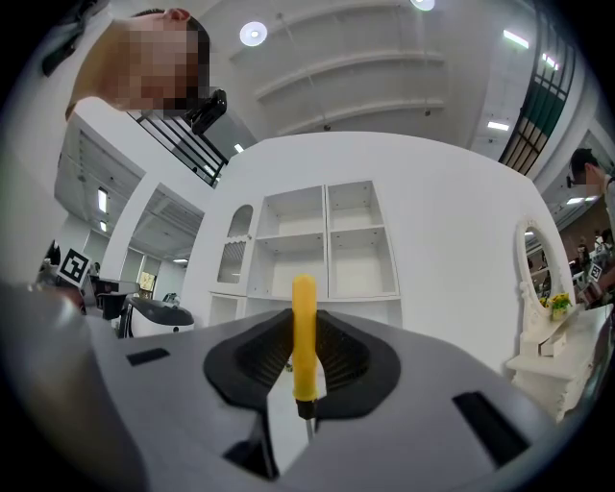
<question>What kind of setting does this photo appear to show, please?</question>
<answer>A large indoor room with white walls</answer>
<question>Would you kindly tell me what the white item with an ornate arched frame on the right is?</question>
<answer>It is a mirror, which appears to be part of a white dressing table.</answer>
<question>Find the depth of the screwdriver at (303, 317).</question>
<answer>10cm</answer>
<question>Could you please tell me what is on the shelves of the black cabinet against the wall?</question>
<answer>The cabinet against the wall is white rather than black, and its shelves look empty.</answer>
